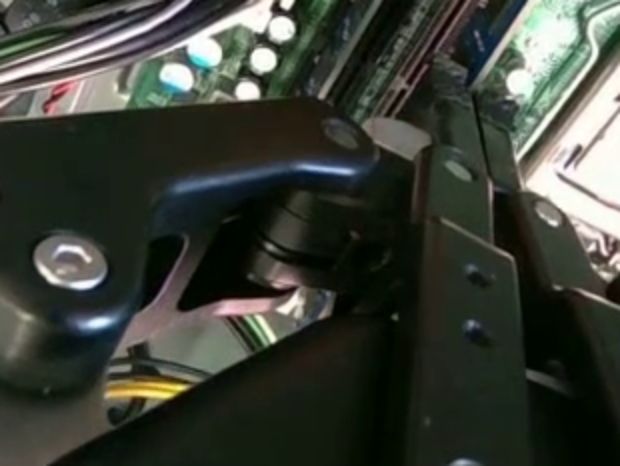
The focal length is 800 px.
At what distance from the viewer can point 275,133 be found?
0.11 metres

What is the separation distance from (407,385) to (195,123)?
0.04 meters

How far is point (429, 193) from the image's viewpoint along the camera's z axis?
109 mm

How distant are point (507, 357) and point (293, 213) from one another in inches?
1.54

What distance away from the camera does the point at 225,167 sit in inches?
3.84

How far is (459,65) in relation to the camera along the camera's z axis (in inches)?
6.85

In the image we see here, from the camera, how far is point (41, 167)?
0.08 meters

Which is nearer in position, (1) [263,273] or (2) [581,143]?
(1) [263,273]

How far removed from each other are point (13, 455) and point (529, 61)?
14.8 cm

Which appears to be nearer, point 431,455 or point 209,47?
point 431,455

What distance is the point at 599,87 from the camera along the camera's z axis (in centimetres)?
18.0

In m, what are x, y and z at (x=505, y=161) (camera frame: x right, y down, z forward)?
(0.035, -0.013, 0.138)

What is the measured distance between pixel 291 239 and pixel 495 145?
1.94 inches

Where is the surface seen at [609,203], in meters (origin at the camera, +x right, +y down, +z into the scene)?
(0.077, -0.008, 0.198)

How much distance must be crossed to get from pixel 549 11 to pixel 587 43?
1.2 centimetres

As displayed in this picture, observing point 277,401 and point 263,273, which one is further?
point 263,273

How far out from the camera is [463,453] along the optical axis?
68 millimetres

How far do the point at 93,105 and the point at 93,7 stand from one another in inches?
3.37

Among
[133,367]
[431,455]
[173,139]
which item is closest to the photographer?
[431,455]

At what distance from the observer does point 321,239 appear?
0.371 ft

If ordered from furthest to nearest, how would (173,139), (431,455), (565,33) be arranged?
(565,33) → (173,139) → (431,455)

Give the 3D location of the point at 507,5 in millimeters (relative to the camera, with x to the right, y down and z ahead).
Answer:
(44, -51, 171)

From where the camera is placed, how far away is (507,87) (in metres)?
0.18
